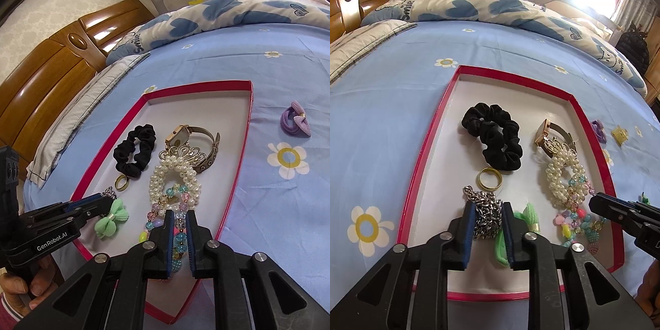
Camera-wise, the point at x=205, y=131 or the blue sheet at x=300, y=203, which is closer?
the blue sheet at x=300, y=203
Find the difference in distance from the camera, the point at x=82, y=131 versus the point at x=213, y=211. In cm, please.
32.3 centimetres
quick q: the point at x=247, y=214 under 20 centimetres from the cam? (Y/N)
Y
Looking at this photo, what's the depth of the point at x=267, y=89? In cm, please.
18.4 centimetres
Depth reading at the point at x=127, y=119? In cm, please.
27.9 centimetres
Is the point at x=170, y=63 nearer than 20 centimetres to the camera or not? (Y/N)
N
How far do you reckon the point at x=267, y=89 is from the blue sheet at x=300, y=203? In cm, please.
18.3 centimetres
